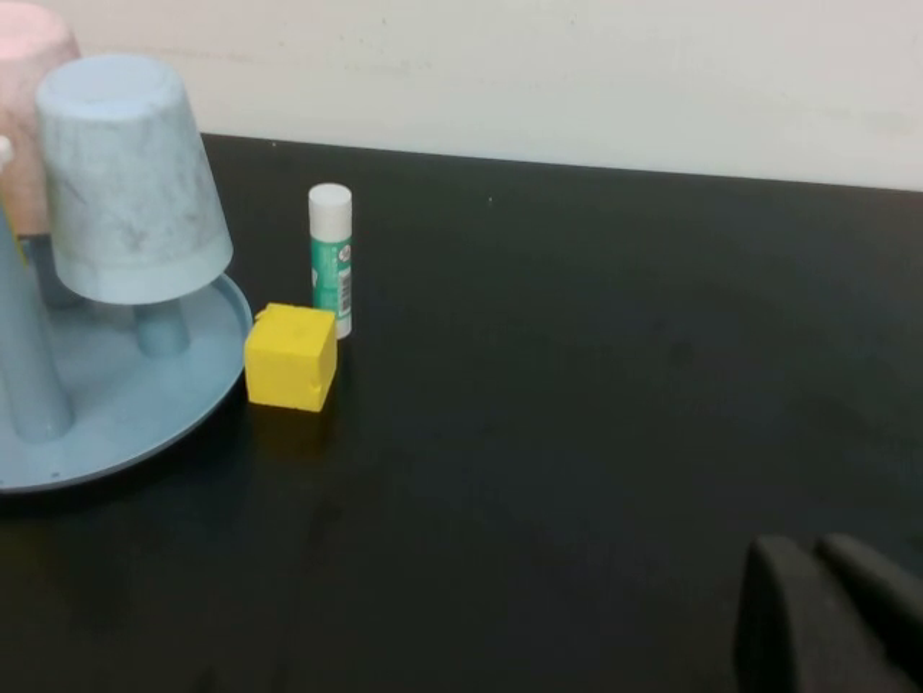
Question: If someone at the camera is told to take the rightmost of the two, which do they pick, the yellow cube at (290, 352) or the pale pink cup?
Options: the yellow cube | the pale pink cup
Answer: the yellow cube

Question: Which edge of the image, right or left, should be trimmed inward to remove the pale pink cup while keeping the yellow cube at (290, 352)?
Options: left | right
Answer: left

